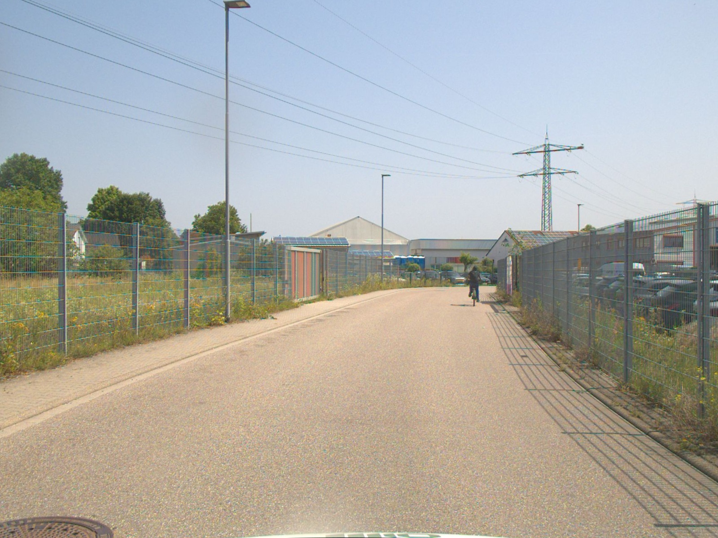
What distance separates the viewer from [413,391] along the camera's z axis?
896 centimetres

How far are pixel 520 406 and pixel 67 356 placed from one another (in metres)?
6.54

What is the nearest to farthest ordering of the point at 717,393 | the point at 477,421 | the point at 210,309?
the point at 717,393 < the point at 477,421 < the point at 210,309

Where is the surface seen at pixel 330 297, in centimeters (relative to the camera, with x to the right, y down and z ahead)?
(-123, 116, 3100)

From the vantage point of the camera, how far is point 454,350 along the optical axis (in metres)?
13.4

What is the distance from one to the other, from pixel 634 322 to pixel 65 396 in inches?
275

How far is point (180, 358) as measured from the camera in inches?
442

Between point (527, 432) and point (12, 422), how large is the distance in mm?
4791

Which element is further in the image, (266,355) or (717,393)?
(266,355)

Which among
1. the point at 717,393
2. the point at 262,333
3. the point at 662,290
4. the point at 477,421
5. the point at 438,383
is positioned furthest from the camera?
the point at 262,333

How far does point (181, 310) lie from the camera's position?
15.2 meters

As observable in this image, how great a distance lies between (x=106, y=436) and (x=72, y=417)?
93cm

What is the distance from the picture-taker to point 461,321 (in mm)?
20442

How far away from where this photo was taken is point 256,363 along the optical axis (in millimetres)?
11128

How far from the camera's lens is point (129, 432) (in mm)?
6421

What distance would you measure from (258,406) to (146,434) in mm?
1578

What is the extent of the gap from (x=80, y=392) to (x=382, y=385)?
364cm

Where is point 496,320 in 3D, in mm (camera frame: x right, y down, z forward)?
(4055, 1453, 21404)

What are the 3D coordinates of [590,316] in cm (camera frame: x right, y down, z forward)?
(386, 76, 1219)

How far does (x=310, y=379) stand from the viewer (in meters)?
9.62

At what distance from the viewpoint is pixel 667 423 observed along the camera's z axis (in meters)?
7.06

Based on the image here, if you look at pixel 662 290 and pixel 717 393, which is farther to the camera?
pixel 662 290

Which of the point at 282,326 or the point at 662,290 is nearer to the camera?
the point at 662,290
